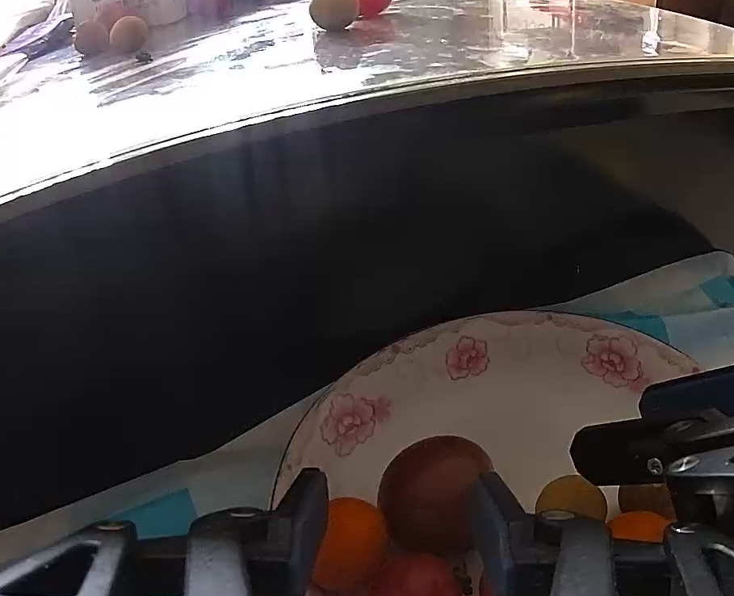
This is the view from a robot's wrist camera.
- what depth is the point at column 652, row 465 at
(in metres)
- 0.143 m
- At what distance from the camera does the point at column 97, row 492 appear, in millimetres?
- 228 mm
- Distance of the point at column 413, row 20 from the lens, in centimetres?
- 29.6 cm
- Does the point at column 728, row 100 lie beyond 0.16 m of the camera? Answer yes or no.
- yes
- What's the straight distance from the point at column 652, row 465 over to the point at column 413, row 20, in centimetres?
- 25.1 cm
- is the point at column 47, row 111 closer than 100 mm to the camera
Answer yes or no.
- no
